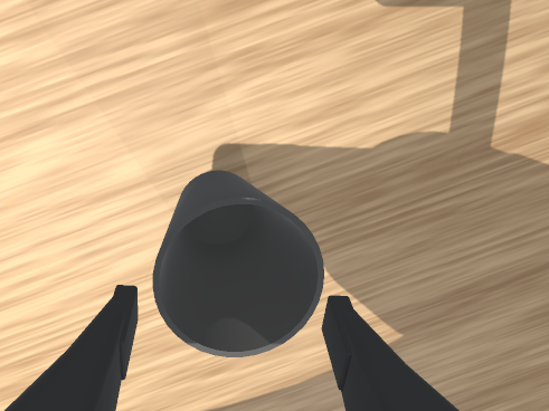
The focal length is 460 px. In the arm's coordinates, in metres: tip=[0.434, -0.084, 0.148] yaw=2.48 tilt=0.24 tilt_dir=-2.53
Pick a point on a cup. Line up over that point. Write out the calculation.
Cup: pixel (235, 268)
Going straight down, the gripper lands at: (202, 184)
Gap right in the image ≈ 0.024 m
Gap up in the image ≈ -0.050 m
Image right, in the arm's axes = (cos(yaw), sin(yaw)) = (cos(2.48), sin(2.48)) = (-0.789, 0.614)
Image up, in the arm's axes = (-sin(yaw), cos(yaw)) = (-0.614, -0.789)
Move = gap right × image right + gap up × image up = 0.024 × (-0.789, 0.614) + (-0.050) × (-0.614, -0.789) = (0.012, 0.054) m
Target = tip + move = (0.434, -0.084) + (0.012, 0.054) = (0.446, -0.030) m
Distance to move = √(0.012² + 0.054²) = 0.055 m
Lined up before moving (within 0.02 m)? 0.055 ≥ 0.02, so no
